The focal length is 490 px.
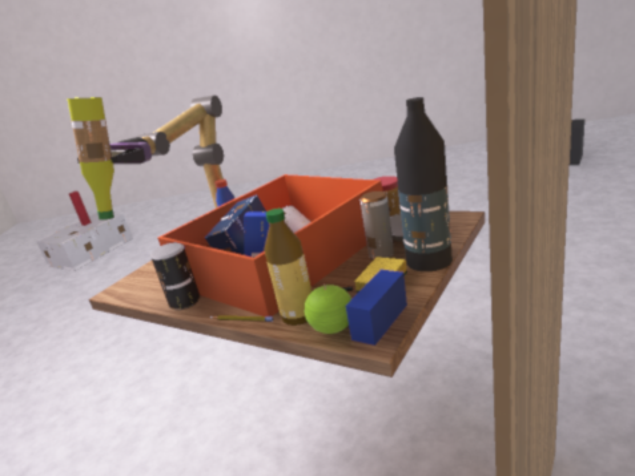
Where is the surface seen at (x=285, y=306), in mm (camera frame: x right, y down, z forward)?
(-55, 117, 825)

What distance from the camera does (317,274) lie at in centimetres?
96.2

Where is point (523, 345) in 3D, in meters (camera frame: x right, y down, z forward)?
(0.286, 0.149, 0.676)

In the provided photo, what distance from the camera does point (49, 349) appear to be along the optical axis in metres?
2.35

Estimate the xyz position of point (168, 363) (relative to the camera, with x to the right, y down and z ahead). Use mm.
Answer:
(-642, 541, 2060)

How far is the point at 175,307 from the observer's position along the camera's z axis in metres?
0.95

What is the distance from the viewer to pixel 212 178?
1307 mm

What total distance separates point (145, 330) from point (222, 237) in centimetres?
156.0

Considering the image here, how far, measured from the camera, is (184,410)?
5.804ft

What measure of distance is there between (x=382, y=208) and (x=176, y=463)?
3.755 feet

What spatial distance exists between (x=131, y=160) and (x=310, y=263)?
418 mm

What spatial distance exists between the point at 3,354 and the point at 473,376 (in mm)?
2234

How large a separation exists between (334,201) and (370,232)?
0.24 metres

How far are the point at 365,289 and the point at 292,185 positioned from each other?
556 millimetres

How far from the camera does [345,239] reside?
1.02 m

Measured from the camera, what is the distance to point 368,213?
37.85 inches

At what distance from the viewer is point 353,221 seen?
3.382 feet

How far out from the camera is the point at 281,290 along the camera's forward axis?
31.99 inches
